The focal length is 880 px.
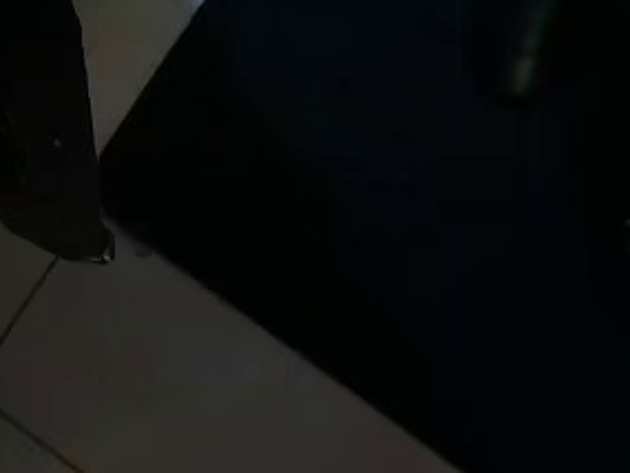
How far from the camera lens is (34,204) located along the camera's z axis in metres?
0.09

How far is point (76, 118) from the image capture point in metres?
0.09

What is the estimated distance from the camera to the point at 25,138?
82mm

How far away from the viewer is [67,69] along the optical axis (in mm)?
87

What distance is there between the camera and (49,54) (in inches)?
3.26
